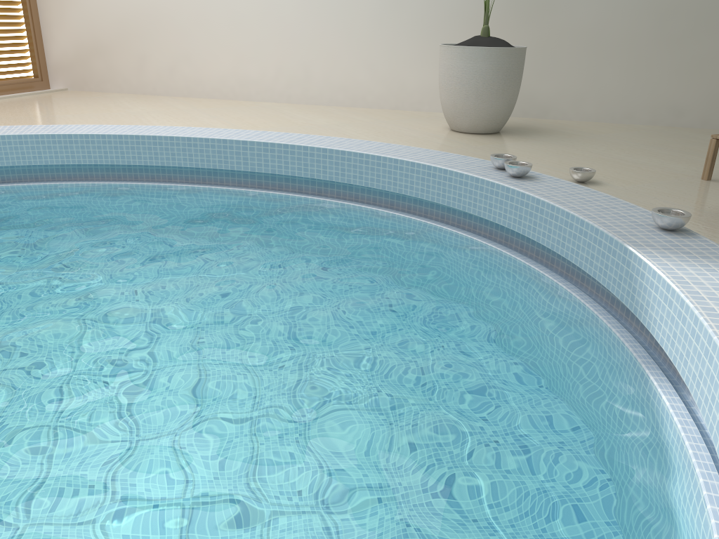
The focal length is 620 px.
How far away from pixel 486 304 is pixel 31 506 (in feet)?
5.69

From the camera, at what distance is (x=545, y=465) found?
1623 millimetres

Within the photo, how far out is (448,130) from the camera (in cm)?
497

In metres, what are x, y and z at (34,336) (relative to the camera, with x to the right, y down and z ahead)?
(-1.15, 0.24, 2.20)

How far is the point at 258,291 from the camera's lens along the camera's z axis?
8.56 ft

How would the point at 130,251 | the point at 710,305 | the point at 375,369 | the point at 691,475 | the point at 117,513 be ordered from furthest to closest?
1. the point at 130,251
2. the point at 375,369
3. the point at 710,305
4. the point at 691,475
5. the point at 117,513

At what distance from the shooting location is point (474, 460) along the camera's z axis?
5.37ft

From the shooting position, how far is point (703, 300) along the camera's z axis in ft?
5.91

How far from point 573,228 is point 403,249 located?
854 millimetres

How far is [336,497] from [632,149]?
3767 mm

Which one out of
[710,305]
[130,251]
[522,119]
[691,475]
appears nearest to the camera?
[691,475]

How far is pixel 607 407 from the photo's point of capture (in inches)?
73.9

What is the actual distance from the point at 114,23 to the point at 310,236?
465 cm

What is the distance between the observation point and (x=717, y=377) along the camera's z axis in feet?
5.05

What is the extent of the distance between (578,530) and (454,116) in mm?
3840

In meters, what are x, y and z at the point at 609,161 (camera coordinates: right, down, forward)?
(1.60, -0.69, 3.99)

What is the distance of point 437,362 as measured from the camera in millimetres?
2100

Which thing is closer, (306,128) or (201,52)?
(306,128)

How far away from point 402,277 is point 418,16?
3.74 m

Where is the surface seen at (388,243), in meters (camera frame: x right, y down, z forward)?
(0.15, -0.13, 3.20)

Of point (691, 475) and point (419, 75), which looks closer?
point (691, 475)

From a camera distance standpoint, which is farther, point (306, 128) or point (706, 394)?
point (306, 128)

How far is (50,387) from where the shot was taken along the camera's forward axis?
191 cm
